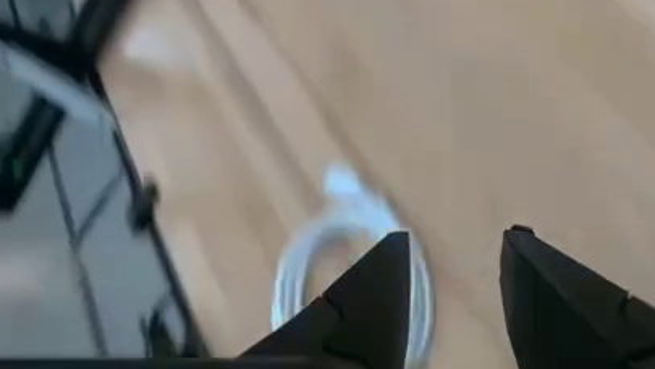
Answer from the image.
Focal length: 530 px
Query: Tell me if the surface at x=107, y=73 is nearer to the camera than 120 cm. Yes or no?
Result: yes
Query: If I'm looking through this camera, how far away is the surface at x=377, y=106? (Unit: centimetres)
Result: 38.0
Query: Which is closer to the camera if you compare the surface at x=591, y=177 and the surface at x=156, y=50?
Result: surface at x=591, y=177
Query: What's the spatial distance between the surface at x=107, y=73 and the surface at x=416, y=81? (Unit: centimetres)
Result: 47.6
Query: Out of the surface at x=416, y=81 and the surface at x=241, y=183, which is closer in?
Result: surface at x=416, y=81
Query: Depth to the surface at x=170, y=80, please. (Unit: centimetres)
Result: 58.5
Query: Distance of the surface at x=170, y=80 relative to the surface at x=377, y=106? (Unit: centimetres)
Result: 29.4
